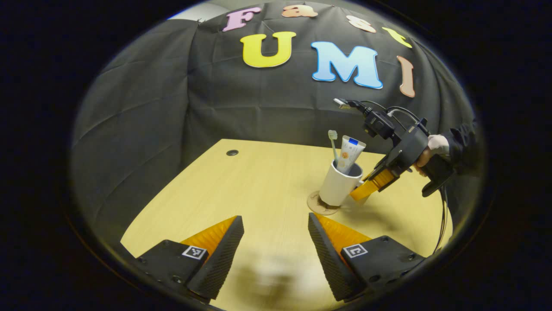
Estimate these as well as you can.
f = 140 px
(1) What is the true 3D distance from the point at (283, 133) to the white toothpaste tube at (350, 153), in millimetres?
Solution: 549 mm
(2) What's the distance from my viewpoint to the round brown coaster at (320, 206), in millimetres?
Solution: 353 mm
(3) Work out how much farther the point at (291, 182) lies from the camera than the white cup at (337, 186) does. Answer in millimetres.
Solution: 151 mm
(4) How much is the distance from the point at (298, 235) to the round brown coaster at (320, 206), in millimetres?
Solution: 117 mm
